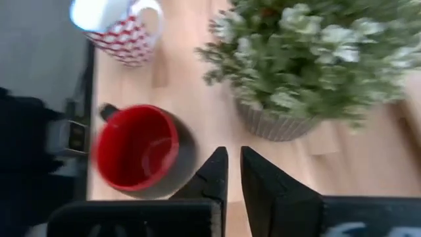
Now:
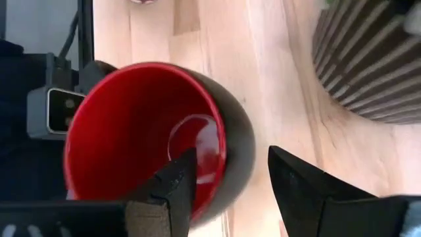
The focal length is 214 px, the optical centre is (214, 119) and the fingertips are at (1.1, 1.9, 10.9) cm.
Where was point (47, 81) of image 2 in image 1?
[65, 116]
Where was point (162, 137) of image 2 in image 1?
[141, 152]
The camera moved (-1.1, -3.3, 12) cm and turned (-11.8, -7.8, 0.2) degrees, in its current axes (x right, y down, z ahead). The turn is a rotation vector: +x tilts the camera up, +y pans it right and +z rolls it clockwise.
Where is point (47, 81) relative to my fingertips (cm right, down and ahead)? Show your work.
Same point in image 1: (65, 116)
Lens distortion: small
With the camera's turn undone = (65, 116) rotated by (11.8, 7.8, -0.2) degrees = (102, 74)
Parallax in x = 102 - 47 = 55 px
Pixels from centre = 102 - 214 = -112 px
Depth = (focal length * move right - pixels from centre * move ahead) / parallax = (214 * (-1.1) - (-112) * 12) / 55 = (-235.4 - (-1344)) / 55 = 1108.6 / 55 = 20.2 cm
Right of the camera ≈ -16.0 cm
Down from the camera ≈ -3.5 cm
From the fingertips = (right, down, depth) - fingertips = (-16.0, -3.5, 20.2) - (1.1, 1.9, 10.9) = (-17.1, -5.4, 9.3) cm
Between the fingers? no
